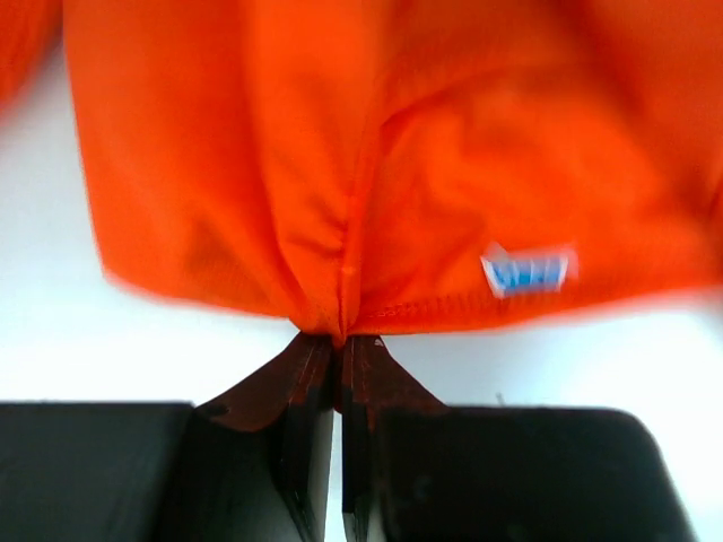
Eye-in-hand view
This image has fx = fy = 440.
Operator: What's the z-distance of the surface at column 436, row 147 from the camera? A rough figure will do.
Robot: Around 131 mm.
Operator: What's the z-distance of the surface at column 257, row 522 from the camera? A rough figure will do.
Robot: Around 55 mm.
Operator: What's the z-distance of the surface at column 660, row 51 from the camera? A rough figure will do.
Robot: Around 119 mm.
Operator: What's the z-distance of the surface at column 515, row 79 from the camera? A rough figure will do.
Robot: Around 128 mm.
Operator: What's the z-distance of the surface at column 264, row 95 from the camera? A rough figure will do.
Robot: Around 127 mm.
Operator: What's the z-distance of the surface at column 678, row 107 from the camera? A rough figure will do.
Robot: Around 123 mm.
